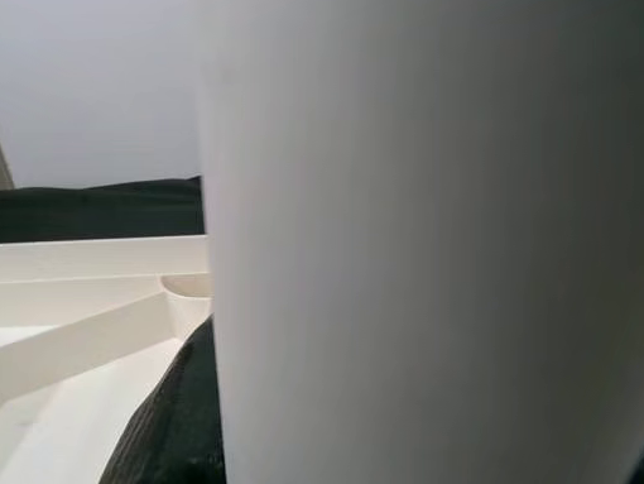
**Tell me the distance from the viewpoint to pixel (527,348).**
0.049 meters

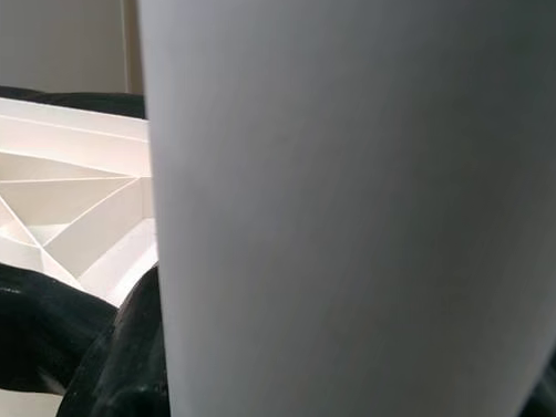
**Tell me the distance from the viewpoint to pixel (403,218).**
0.046 meters

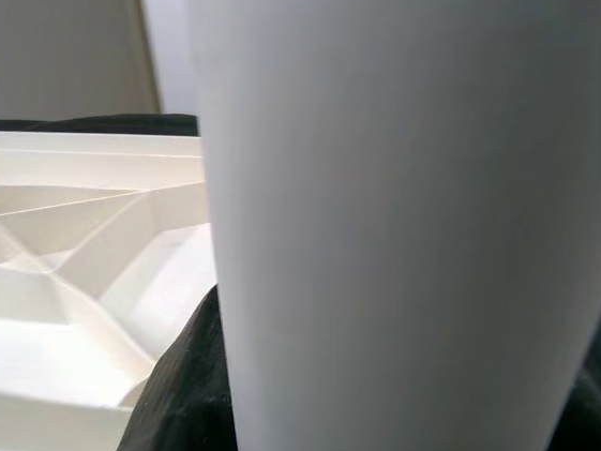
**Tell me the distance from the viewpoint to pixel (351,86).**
0.041 meters

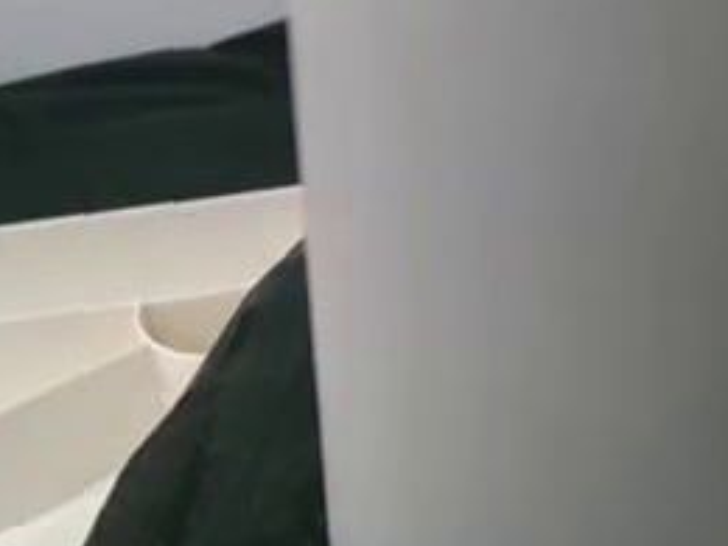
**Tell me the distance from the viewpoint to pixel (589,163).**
0.047 meters

